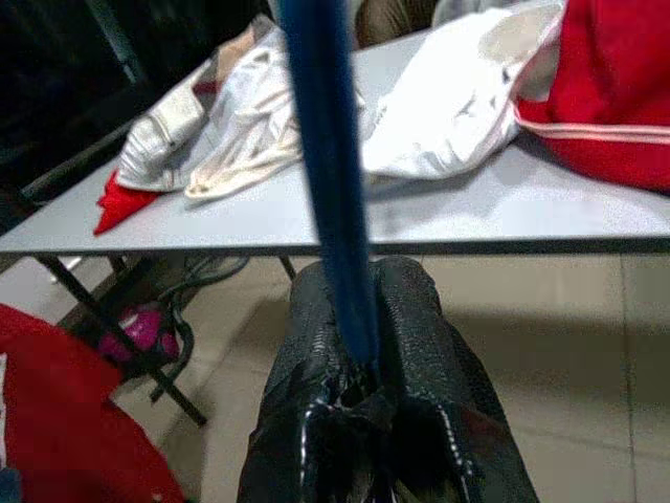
Which is closest to the camera between the spot at (577, 171) and the spot at (56, 375)?
Closer: the spot at (577, 171)

How far apart are the spot at (452, 148) and the spot at (40, 328) in real space, point to point, in m?
My estimate is 0.704 m.

Measure how far the spot at (56, 375) and the spot at (577, 171) are from each other. In m, please.
I'd say 0.812 m.

closest to cam between the spot at (40, 328) and the spot at (432, 239)?
The spot at (432, 239) sits closer.

What's the camera depth reading for the spot at (153, 365), in m?
About 1.111 m from the camera.

